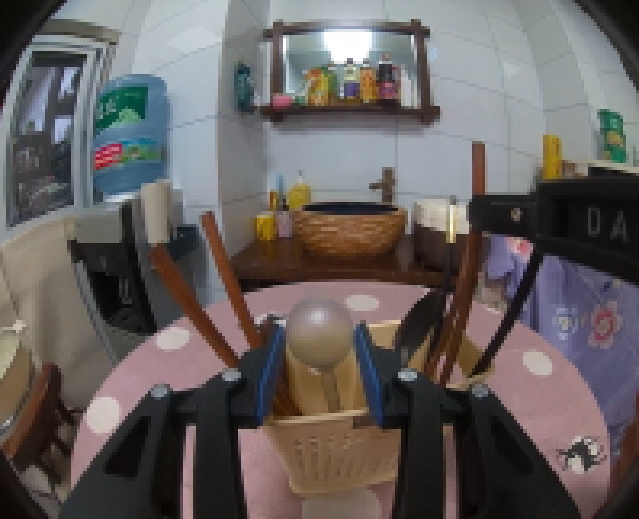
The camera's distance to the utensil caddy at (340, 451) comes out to 11.4 cm.
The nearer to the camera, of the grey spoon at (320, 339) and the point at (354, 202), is the grey spoon at (320, 339).
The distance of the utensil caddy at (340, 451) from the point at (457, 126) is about 119.4 cm.
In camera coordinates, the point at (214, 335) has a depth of 9.1 cm.
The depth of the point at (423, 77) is 74.5 cm.
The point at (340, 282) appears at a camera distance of 59.5 cm.
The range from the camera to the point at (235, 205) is 80.4 cm.
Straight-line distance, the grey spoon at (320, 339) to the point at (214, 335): 5.0 cm.
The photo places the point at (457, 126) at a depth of 83.5 cm.
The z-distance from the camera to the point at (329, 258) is 73.7 cm.
